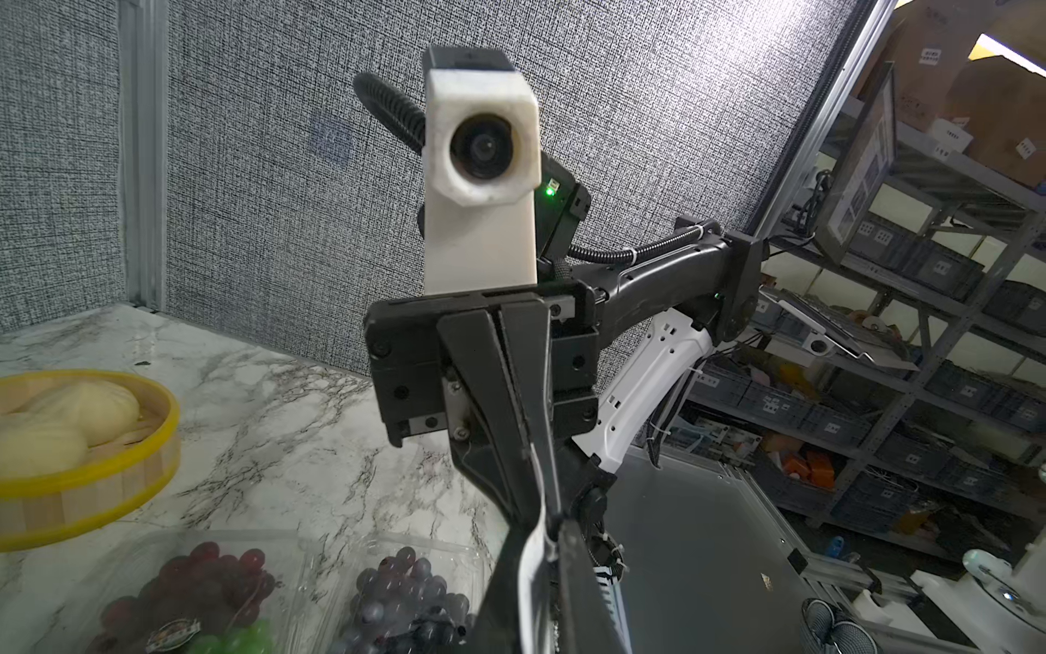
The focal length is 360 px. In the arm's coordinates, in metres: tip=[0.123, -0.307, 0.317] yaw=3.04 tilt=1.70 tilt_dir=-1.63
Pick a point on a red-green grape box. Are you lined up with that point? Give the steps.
Red-green grape box: at (187, 593)
Spot straight below the gripper: (535, 539)
Error right in the picture: about -0.175 m
Error up in the picture: about 0.114 m, ignoring height (the point only appears below the landing spot because of the viewpoint)
Picture right, in the arm's axes = (cos(yaw), sin(yaw)) = (cos(3.04), sin(3.04)) = (-0.995, 0.101)
Picture up, in the arm's axes = (-sin(yaw), cos(yaw)) = (-0.101, -0.995)
Move = error right * picture right + error up * picture up = -0.175 * (-0.995, 0.101) + 0.114 * (-0.101, -0.995) = (0.163, -0.131) m
Goal = tip + move = (0.123, -0.307) + (0.163, -0.131) = (0.286, -0.438) m
Distance to move = sqrt(0.163^2 + (-0.131)^2) = 0.209 m
Lined up (within 0.02 m)? 0.209 >= 0.02, so no
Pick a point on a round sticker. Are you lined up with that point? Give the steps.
Round sticker: at (173, 629)
Spot straight below the gripper: (535, 539)
Error right in the picture: about -0.165 m
Error up in the picture: about 0.092 m, ignoring height (the point only appears below the landing spot because of the viewpoint)
Picture right, in the arm's axes = (cos(yaw), sin(yaw)) = (cos(3.04), sin(3.04)) = (-0.995, 0.101)
Picture up, in the arm's axes = (-sin(yaw), cos(yaw)) = (-0.101, -0.995)
Move = error right * picture right + error up * picture up = -0.165 * (-0.995, 0.101) + 0.092 * (-0.101, -0.995) = (0.155, -0.108) m
Goal = tip + move = (0.123, -0.307) + (0.155, -0.108) = (0.278, -0.415) m
Distance to move = sqrt(0.155^2 + (-0.108)^2) = 0.189 m
Lined up (within 0.02 m)? 0.189 >= 0.02, so no
